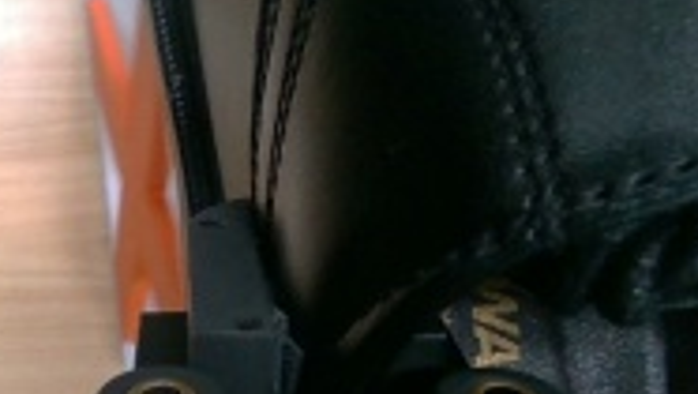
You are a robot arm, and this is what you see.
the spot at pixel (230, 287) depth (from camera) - 9.2 centimetres
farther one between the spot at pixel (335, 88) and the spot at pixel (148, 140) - The spot at pixel (148, 140)
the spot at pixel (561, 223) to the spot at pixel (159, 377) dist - 3.9 centimetres
